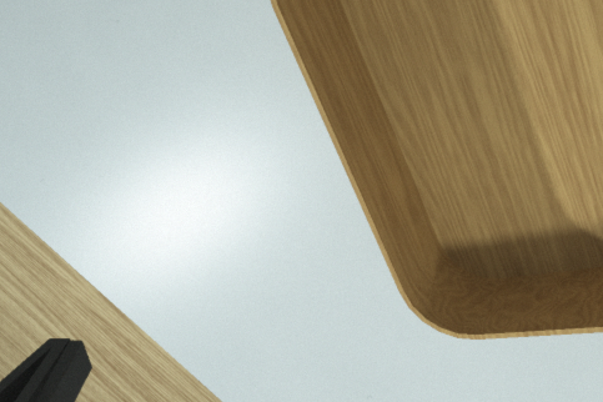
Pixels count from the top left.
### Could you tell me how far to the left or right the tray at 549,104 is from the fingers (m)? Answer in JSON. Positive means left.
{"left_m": -0.066}

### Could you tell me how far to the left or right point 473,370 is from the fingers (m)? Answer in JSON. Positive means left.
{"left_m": -0.049}

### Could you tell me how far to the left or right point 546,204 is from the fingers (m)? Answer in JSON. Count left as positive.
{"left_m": -0.070}

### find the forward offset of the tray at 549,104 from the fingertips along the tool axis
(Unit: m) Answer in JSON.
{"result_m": 0.146}

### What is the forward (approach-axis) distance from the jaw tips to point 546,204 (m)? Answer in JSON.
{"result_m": 0.141}

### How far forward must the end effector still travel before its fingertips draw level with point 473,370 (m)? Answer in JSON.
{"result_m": 0.147}

